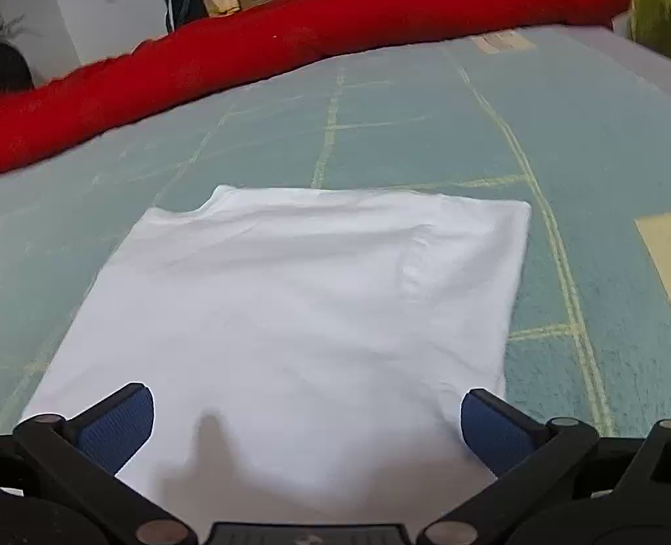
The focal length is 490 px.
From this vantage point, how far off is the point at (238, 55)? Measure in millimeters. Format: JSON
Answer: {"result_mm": 713}
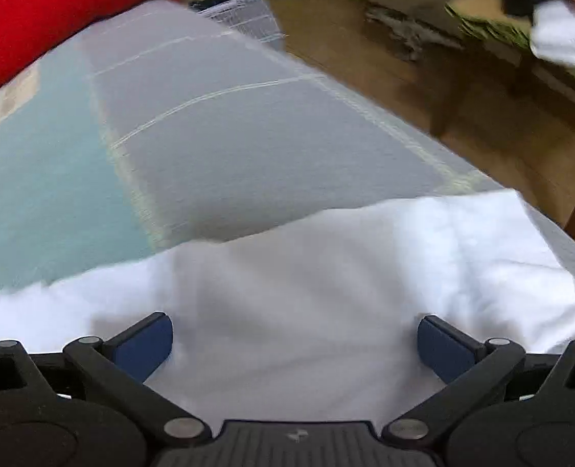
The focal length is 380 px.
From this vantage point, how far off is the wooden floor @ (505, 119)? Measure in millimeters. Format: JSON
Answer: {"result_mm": 877}
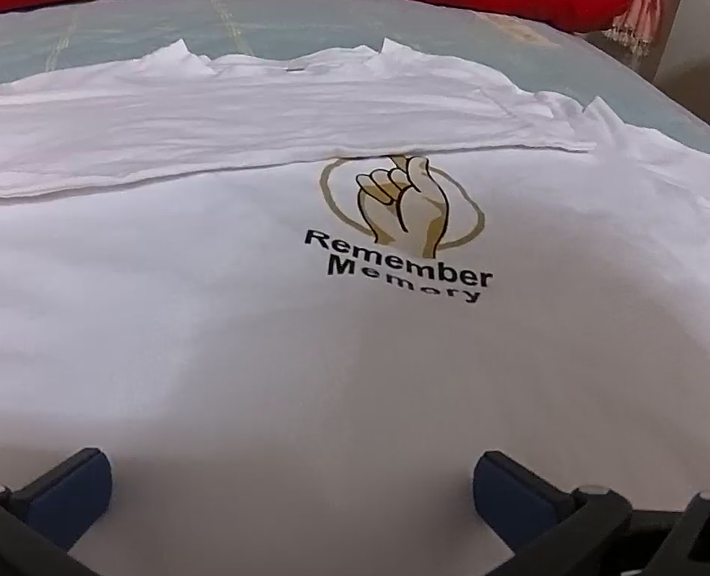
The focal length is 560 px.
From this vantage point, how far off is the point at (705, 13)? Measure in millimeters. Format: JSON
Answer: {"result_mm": 1384}
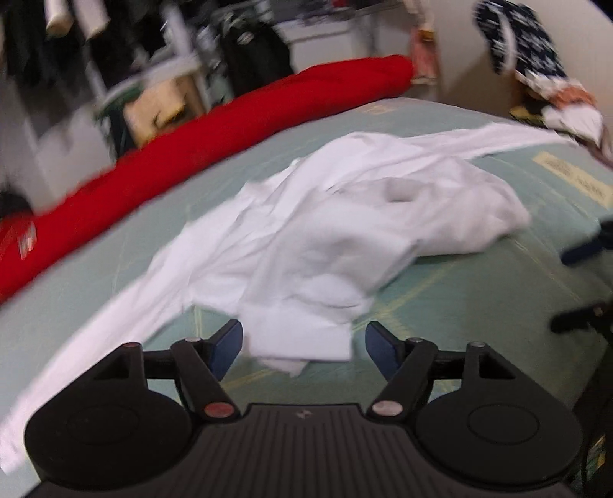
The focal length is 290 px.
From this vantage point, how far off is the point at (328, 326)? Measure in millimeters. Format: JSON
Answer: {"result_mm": 217}
